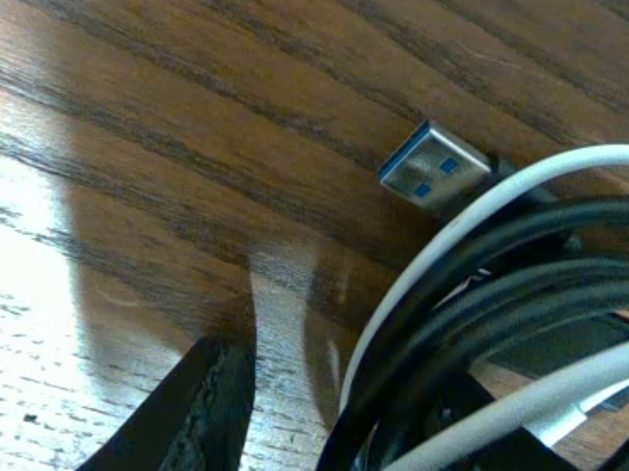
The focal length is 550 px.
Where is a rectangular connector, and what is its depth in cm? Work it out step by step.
Location: (437, 167)
Endpoints: (414, 204), (458, 138)
Size in the image = √((458 - 414)² + (204 - 138)²) = 79 px
Actual size ≈ 1.3 cm
Depth = focal length × actual size / size in the image = 550 × 1.3 / 79 = 9.1 cm
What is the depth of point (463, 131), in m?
0.089
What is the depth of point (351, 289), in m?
0.095
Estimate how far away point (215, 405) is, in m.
0.080
